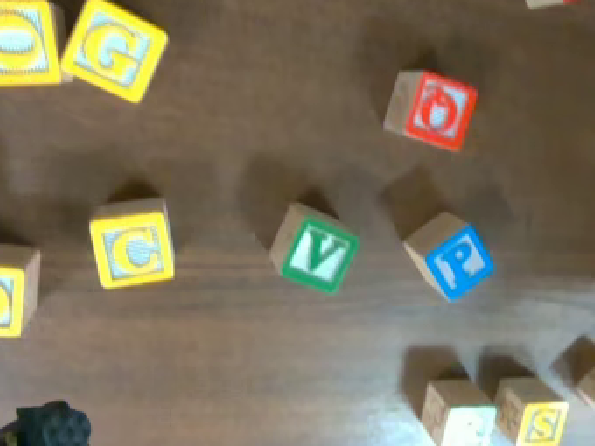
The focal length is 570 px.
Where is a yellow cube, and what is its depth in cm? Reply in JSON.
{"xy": [116, 44], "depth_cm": 21.8}
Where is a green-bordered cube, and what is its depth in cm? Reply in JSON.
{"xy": [315, 247], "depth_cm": 26.5}
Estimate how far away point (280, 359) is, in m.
0.307
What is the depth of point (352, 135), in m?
0.288
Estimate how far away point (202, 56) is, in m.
0.258
